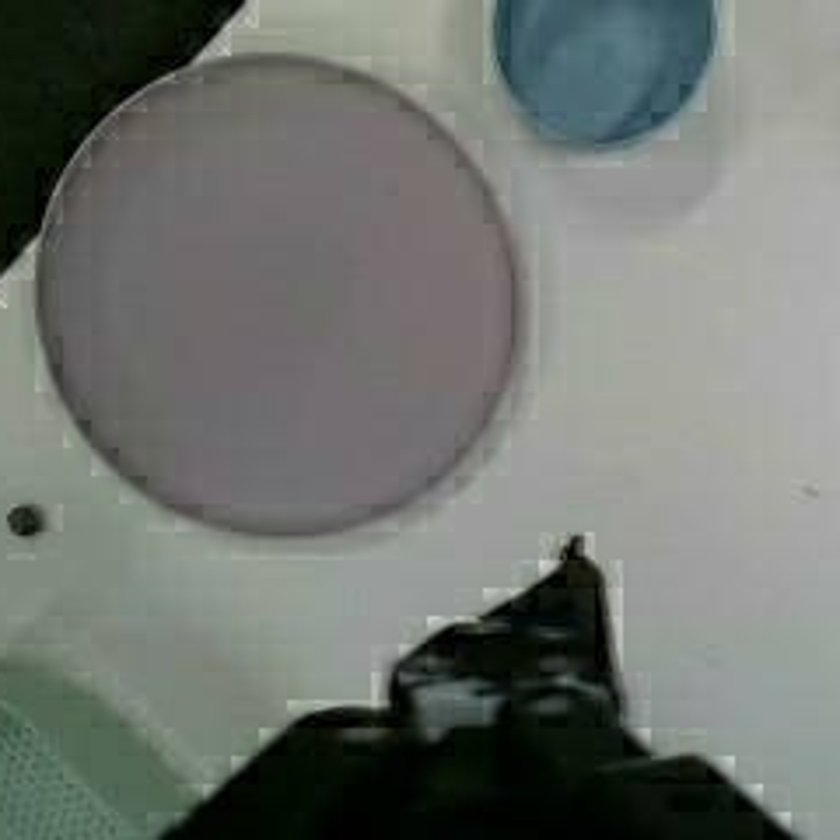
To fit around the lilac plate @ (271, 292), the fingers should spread 22.5 cm.
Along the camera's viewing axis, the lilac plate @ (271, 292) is 51.6 cm out.
